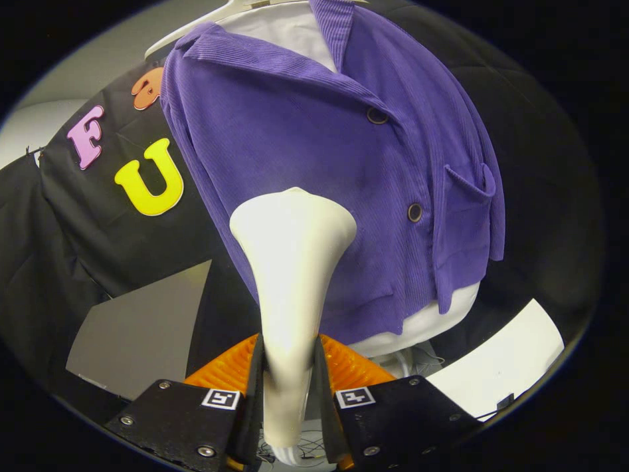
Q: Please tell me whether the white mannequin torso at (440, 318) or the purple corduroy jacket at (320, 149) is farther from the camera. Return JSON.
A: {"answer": "white mannequin torso"}
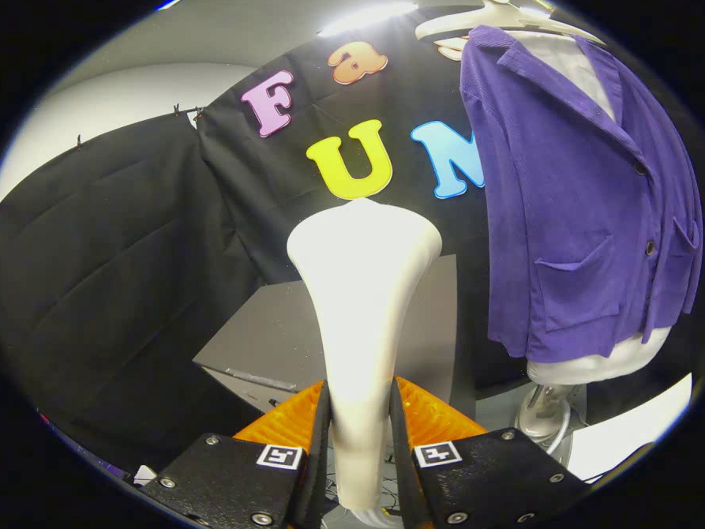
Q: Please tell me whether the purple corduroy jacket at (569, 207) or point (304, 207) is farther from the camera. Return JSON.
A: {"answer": "point (304, 207)"}
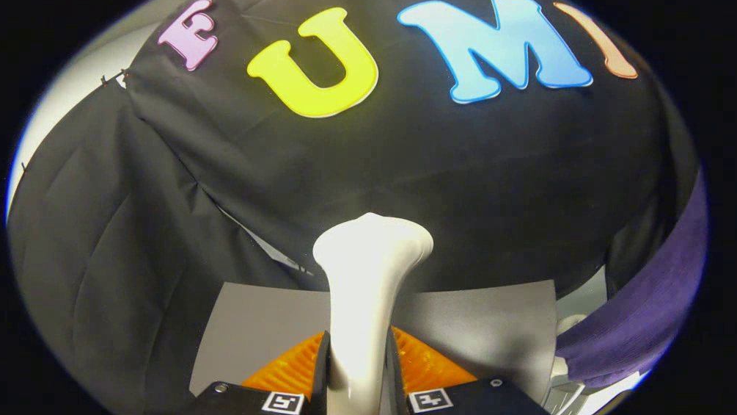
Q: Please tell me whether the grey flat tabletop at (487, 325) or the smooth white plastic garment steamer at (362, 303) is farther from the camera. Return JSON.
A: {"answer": "grey flat tabletop"}
